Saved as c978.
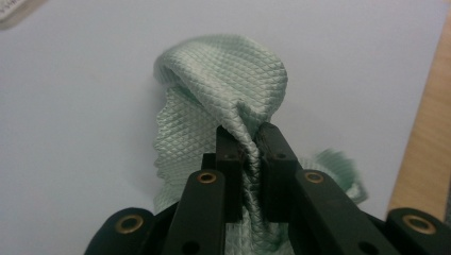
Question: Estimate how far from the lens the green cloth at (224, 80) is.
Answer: Close to 4.9 inches.

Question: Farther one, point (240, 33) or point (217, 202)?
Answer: Point (240, 33) sits farther back.

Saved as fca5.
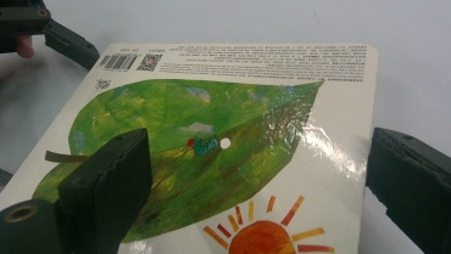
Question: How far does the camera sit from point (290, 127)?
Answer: Its depth is about 3.9 inches.

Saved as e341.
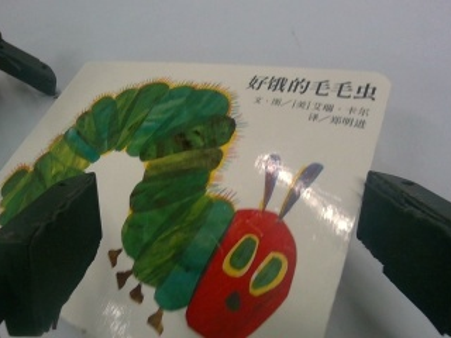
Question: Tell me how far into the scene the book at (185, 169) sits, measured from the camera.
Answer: Depth: 4.8 inches.

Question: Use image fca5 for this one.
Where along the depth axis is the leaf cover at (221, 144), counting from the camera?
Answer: Approximately 4.2 inches.

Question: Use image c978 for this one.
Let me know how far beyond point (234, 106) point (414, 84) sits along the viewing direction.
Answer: I'd say 4.7 inches.

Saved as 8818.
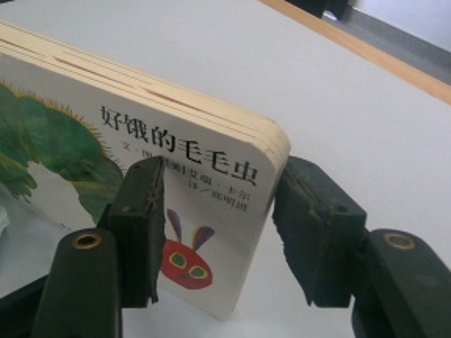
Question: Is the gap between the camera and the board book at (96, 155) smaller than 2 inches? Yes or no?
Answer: No

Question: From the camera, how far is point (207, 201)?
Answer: About 4.0 inches from the camera.

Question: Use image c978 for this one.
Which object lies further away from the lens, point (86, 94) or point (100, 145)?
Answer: My answer is point (86, 94).

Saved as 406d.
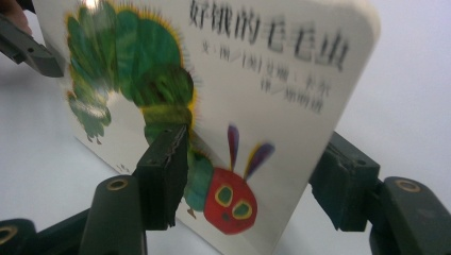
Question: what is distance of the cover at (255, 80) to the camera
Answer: Estimated at 2.7 inches.

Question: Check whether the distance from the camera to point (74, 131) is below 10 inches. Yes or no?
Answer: Yes

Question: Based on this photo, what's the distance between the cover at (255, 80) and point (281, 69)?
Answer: That's roughly 0.3 inches.

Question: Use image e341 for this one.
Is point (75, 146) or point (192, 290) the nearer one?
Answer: Point (192, 290), by the look of it.

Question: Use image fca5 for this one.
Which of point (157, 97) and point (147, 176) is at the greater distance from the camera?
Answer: Point (157, 97) is farther.

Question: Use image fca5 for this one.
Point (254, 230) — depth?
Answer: It's about 3.4 inches away.

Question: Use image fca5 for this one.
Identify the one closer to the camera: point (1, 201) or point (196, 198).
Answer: The closer one is point (196, 198).

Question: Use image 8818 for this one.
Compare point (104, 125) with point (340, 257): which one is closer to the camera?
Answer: Point (340, 257) is closest.

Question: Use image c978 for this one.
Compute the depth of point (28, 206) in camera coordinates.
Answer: 6.1 inches, roughly.

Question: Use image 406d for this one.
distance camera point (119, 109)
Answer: I'd estimate 5.0 inches.

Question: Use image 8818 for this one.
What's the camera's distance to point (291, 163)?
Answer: Approximately 3.8 inches.

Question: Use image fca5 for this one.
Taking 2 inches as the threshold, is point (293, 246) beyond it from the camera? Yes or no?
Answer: Yes

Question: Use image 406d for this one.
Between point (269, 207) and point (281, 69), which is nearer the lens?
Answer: Point (281, 69) sits closer.

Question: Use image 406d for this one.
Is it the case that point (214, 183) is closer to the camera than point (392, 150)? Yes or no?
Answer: Yes

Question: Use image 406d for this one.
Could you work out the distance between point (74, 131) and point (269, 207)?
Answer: It's about 7.2 inches.

